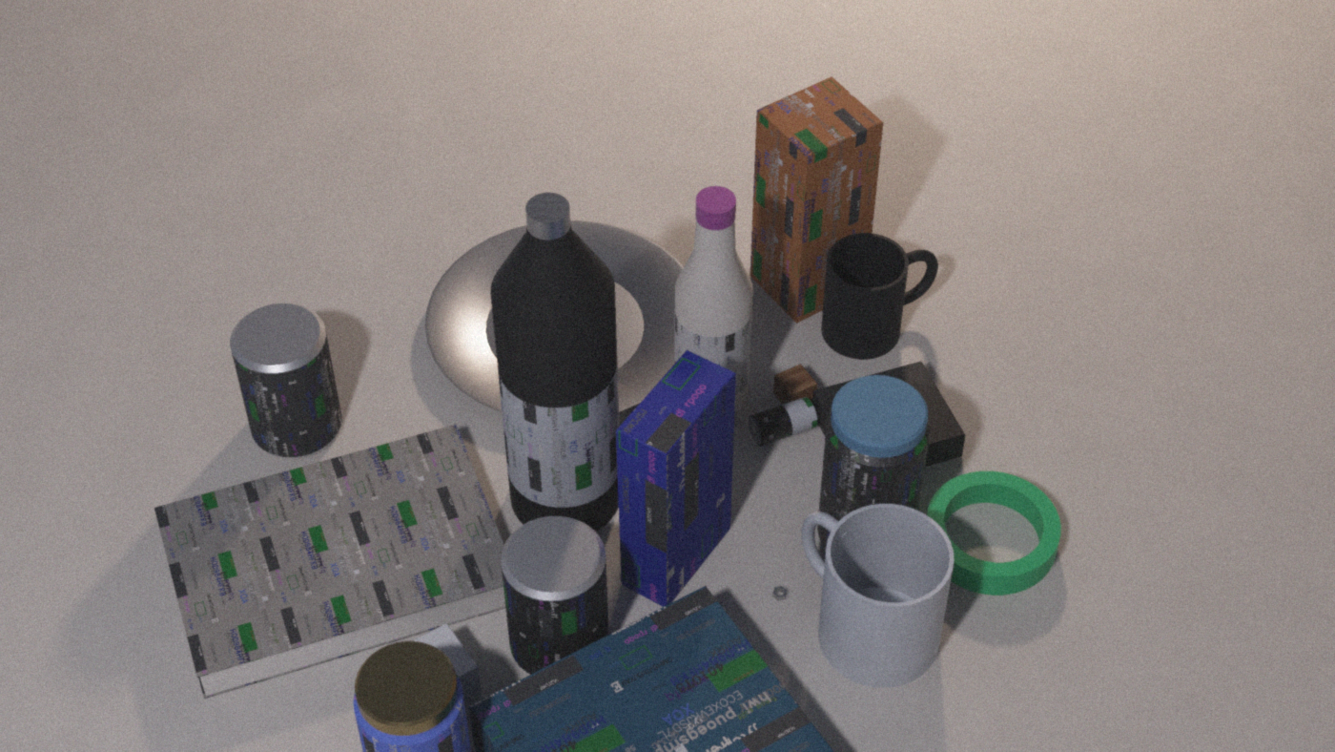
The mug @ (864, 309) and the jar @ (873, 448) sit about 0.23 m from each other.
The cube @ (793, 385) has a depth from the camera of 1.62 m.
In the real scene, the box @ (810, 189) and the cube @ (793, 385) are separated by 0.16 m, point to point.
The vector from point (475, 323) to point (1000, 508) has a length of 0.47 m.
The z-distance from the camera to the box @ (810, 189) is 1.59 m.
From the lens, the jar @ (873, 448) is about 1.42 m away.
